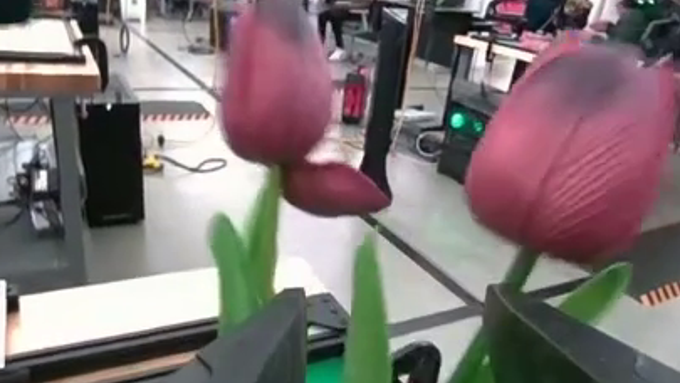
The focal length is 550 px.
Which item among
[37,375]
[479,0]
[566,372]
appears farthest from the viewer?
[479,0]

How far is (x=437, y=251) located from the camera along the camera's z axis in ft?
8.259

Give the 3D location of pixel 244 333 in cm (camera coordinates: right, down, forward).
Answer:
(-1.4, 2.1, 8.0)

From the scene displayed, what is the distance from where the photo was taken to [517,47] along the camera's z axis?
10.699 ft

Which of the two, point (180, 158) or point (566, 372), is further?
point (180, 158)

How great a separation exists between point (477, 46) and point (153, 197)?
2.162 meters

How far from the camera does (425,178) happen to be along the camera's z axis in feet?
11.148

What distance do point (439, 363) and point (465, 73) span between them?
3396mm

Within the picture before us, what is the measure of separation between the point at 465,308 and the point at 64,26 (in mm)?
1846

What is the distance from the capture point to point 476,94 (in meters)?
3.453

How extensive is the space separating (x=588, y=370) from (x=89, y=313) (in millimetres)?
511

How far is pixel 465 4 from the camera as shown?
366.9cm

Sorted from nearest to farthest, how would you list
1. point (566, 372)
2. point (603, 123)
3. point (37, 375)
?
point (566, 372), point (603, 123), point (37, 375)

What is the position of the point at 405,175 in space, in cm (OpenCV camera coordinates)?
(41.2, -9.7, 342.9)

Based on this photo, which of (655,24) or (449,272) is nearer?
(449,272)

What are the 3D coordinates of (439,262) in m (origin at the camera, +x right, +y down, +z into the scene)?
(0.443, 0.320, 2.412)

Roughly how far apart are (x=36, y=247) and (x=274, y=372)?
2217 millimetres

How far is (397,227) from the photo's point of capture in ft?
8.892

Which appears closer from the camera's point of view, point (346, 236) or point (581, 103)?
point (581, 103)

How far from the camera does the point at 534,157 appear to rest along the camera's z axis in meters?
0.103

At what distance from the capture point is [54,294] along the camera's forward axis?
0.527 m

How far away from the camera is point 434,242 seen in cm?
258.9

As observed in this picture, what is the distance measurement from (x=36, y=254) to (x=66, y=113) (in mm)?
652
